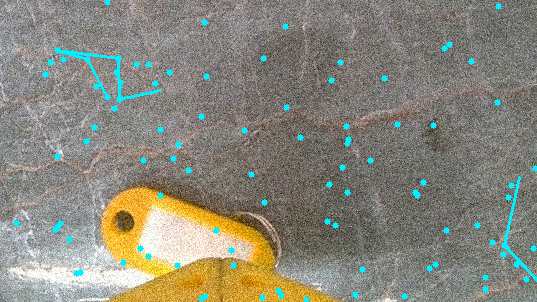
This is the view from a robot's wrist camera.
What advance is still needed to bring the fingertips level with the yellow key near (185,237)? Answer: approximately 0.024 m
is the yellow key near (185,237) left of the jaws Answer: yes
